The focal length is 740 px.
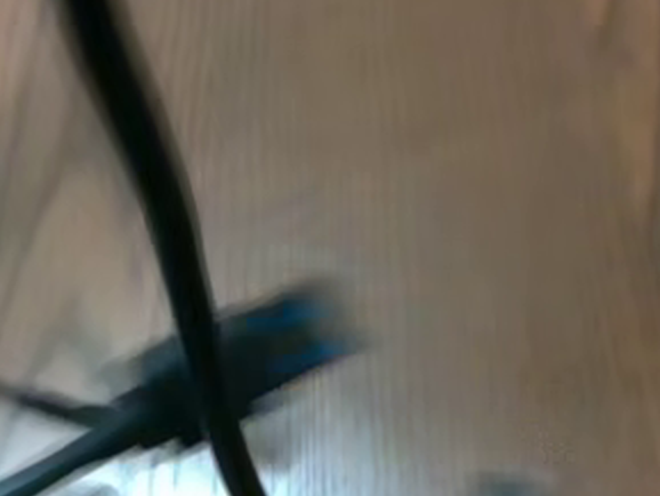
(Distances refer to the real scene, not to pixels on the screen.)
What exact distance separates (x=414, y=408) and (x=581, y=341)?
0.06 meters

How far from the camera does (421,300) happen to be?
0.823 ft

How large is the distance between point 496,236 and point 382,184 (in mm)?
47

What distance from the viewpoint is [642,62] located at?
0.26 metres

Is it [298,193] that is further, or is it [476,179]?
[298,193]

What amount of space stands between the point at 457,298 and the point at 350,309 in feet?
0.12

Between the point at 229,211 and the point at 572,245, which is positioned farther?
the point at 229,211

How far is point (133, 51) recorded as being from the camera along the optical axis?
34.0 cm

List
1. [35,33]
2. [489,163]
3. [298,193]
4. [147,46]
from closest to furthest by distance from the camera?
[489,163], [298,193], [147,46], [35,33]

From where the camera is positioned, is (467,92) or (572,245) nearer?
(572,245)

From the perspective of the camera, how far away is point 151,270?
29.3 cm

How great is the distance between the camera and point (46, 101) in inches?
13.85

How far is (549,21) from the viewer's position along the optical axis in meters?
0.28

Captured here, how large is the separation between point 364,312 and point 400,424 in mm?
41

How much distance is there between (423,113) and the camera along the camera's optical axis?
10.97 inches

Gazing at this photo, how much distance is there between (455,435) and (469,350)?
2.7 cm

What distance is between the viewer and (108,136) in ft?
1.08

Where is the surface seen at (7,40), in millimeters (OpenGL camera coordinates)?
(-168, 108, -381)

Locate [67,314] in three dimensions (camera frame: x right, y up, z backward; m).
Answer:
(-0.109, -0.028, -0.299)

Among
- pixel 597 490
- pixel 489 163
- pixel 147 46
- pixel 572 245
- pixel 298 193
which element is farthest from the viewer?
pixel 147 46

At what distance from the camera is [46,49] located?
1.202 ft

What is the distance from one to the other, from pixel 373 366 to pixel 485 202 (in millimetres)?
67

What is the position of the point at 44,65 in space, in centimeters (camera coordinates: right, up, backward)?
(-14.2, 9.1, -36.3)
